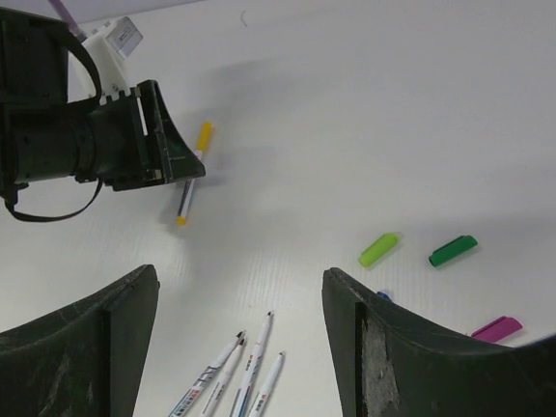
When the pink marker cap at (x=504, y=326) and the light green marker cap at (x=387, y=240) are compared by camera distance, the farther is the light green marker cap.
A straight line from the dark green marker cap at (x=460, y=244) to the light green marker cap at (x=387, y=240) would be 6 cm long.
